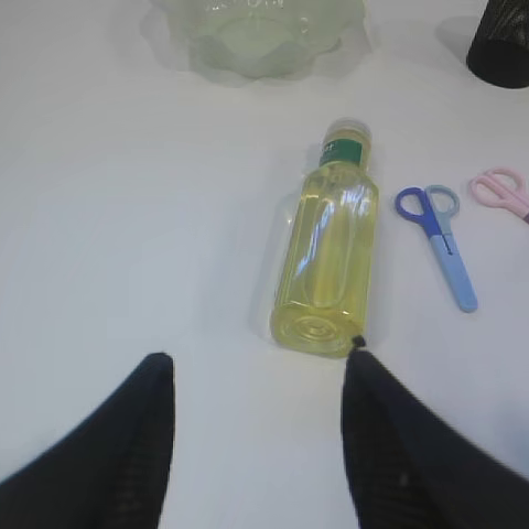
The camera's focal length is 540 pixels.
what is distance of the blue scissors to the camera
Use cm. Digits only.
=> 45.0
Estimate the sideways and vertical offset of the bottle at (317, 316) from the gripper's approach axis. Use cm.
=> right: 4.0, then down: 9.1
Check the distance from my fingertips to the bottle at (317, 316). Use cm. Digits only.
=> 23.1
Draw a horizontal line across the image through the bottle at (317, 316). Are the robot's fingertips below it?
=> yes
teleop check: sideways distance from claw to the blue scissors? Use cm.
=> right: 15.0
